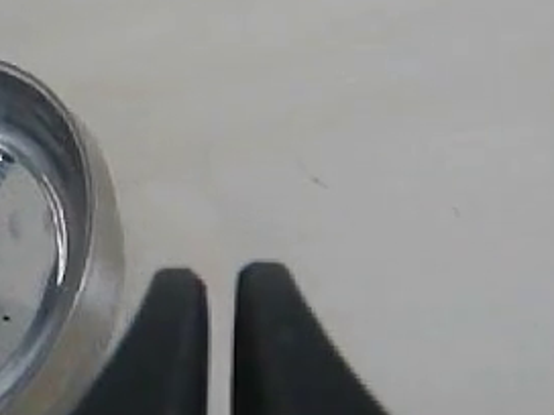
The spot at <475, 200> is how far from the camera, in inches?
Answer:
12.9
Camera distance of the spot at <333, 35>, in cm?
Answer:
36.8
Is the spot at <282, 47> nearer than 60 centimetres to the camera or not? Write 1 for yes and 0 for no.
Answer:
1
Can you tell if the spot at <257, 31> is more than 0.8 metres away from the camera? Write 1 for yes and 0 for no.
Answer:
0
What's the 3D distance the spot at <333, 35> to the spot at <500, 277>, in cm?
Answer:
10.9
